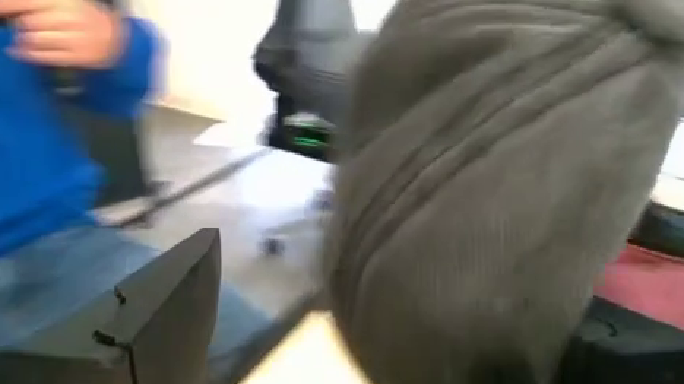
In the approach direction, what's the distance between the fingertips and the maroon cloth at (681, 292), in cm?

I'd say 15.3 centimetres.

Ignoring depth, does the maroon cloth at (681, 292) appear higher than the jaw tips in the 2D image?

No.

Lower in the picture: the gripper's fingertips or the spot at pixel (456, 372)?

The spot at pixel (456, 372) is lower in the picture.

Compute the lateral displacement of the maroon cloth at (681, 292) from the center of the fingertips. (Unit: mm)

My estimate is 239 millimetres right.

